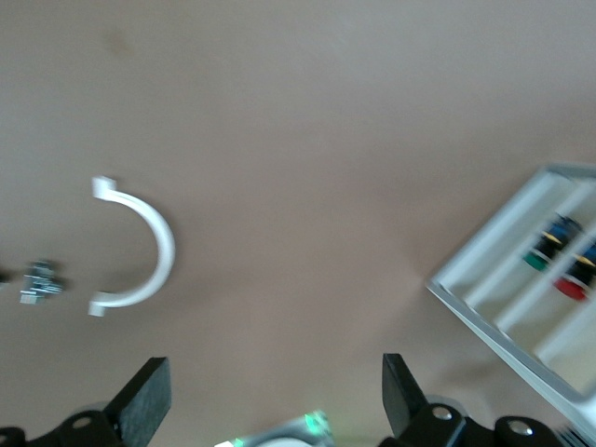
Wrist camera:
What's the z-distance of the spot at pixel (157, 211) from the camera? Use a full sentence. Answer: From the viewpoint of this photo, the spot at pixel (157, 211) is 49.6 cm away.
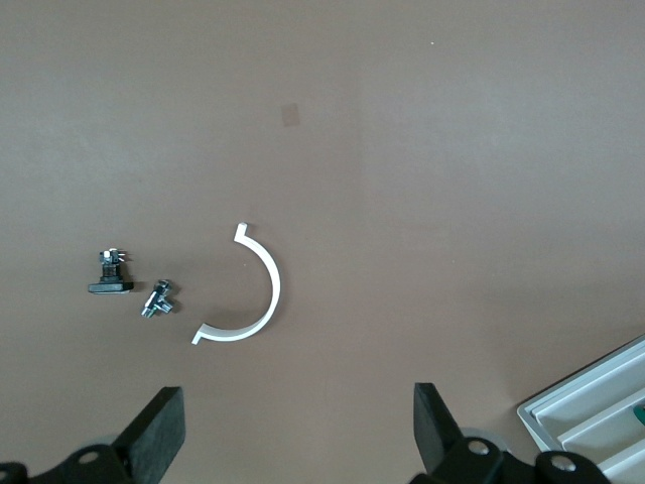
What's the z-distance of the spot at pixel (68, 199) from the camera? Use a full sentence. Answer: From the viewpoint of this photo, the spot at pixel (68, 199) is 56.7 cm away.
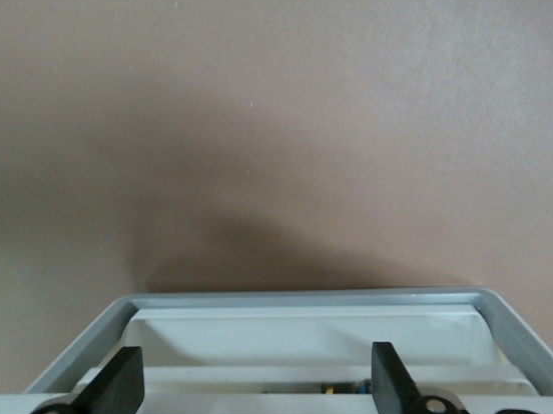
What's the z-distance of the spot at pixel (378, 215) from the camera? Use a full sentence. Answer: From the viewpoint of this photo, the spot at pixel (378, 215) is 27.1 cm away.
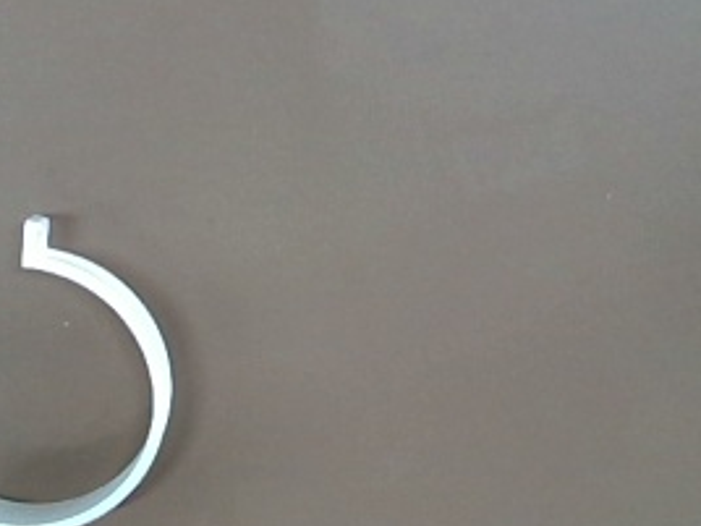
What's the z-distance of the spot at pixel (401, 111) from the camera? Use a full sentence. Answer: From the viewpoint of this photo, the spot at pixel (401, 111) is 54.6 cm away.
